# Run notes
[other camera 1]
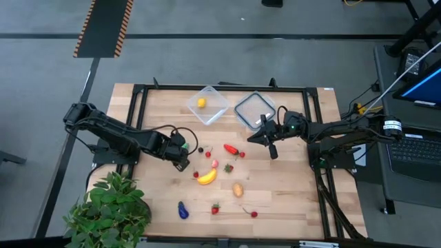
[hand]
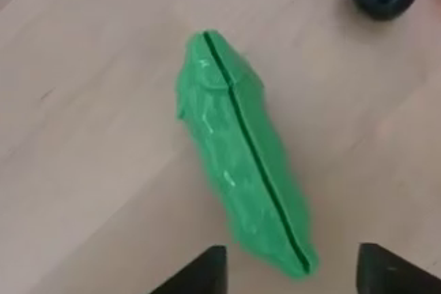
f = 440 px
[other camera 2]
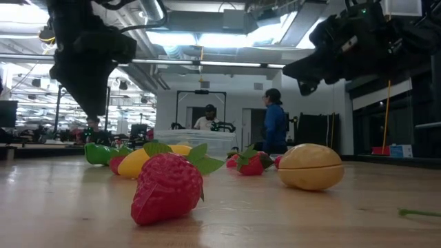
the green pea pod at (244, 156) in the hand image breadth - 2.9 cm
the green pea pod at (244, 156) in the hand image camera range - 15.3 cm
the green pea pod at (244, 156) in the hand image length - 9.4 cm
